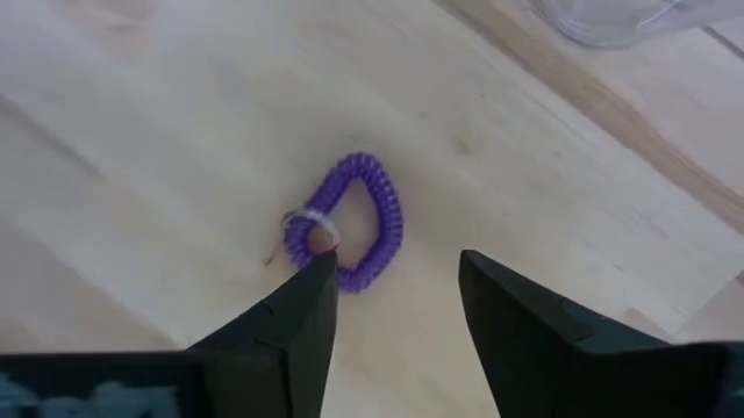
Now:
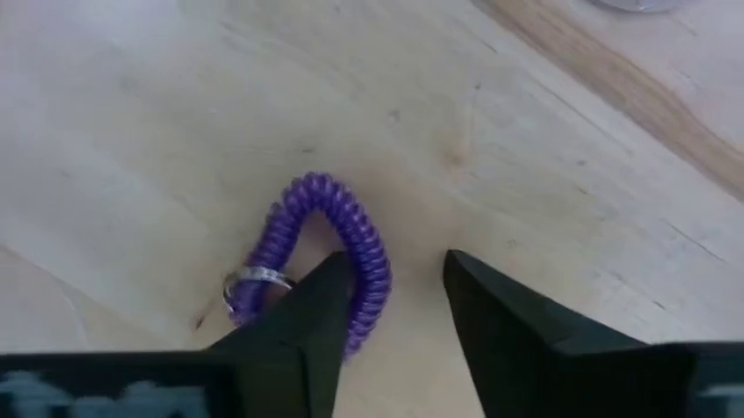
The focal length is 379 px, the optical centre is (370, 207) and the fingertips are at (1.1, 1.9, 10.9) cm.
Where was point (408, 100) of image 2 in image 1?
[430, 105]
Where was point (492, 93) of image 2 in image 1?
[493, 101]
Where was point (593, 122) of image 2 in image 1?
[568, 125]
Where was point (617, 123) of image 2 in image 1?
[587, 126]
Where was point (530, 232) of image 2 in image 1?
[519, 206]
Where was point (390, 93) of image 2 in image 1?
[417, 99]
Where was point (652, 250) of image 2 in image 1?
[614, 224]
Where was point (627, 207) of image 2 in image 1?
[593, 189]
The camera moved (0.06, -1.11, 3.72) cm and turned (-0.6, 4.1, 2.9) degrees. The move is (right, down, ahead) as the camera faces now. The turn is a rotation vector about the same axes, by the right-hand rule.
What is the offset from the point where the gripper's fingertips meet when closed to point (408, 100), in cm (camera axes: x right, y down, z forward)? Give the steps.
Match in image 1: (430, 105)
Lens distortion: small, but the shift is too small to rely on once the turn is undone
Depth ≈ 9.4 cm
Right of the camera = (x - centre x) × depth / focal length = (408 - 370) × 9.4 / 379 = 0.9 cm
Down from the camera = (y - centre y) × depth / focal length = (100 - 207) × 9.4 / 379 = -2.7 cm
From the fingertips = (right, down, depth) - fingertips = (0.9, -2.7, 9.4) - (1.1, 1.9, 10.9) = (-0.2, -4.6, -1.5) cm
Is that point where the fingertips would close? no
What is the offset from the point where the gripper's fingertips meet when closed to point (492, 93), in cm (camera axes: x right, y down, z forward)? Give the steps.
Match in image 1: (493, 101)
Lens distortion: small
Without the rotation = (493, 101) rotated by (0.6, -4.1, -2.9) degrees = (459, 94)
Shift in x = 459 - 492 = -33 px
Pixels from centre = 459 - 370 = 89 px
Depth = (focal length × move right - pixels from centre × move ahead) / shift = (379 × 0.06 - 89 × 3.72) / (-33) = (22.74 - 331.08) / (-33) = -308.34 / (-33) = 9.3 cm
Right of the camera = (x - centre x) × depth / focal length = (492 - 370) × 9.3 / 379 = 3.0 cm
Down from the camera = (y - centre y) × depth / focal length = (93 - 207) × 9.3 / 379 = -2.8 cm
From the fingertips = (right, down, depth) - fingertips = (3.0, -2.8, 9.3) - (1.1, 1.9, 10.9) = (1.9, -4.7, -1.6) cm
Is that point where the fingertips would close? no
